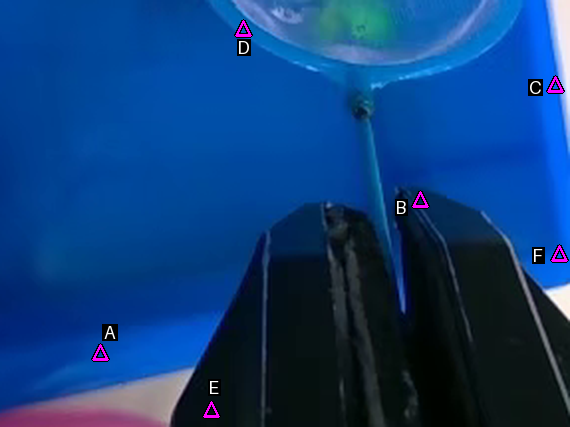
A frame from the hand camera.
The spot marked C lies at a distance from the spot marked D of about 9.9 centimetres.
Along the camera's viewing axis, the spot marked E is 6.2 centimetres out.
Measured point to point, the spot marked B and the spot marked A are 8.6 centimetres apart.
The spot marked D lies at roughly 17.0 centimetres from the camera.
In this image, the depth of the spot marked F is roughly 21.8 centimetres.
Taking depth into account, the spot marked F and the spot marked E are 17.6 centimetres apart.
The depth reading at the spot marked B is 8.5 centimetres.
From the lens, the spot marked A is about 15.0 centimetres away.
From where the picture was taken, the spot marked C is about 21.8 centimetres away.
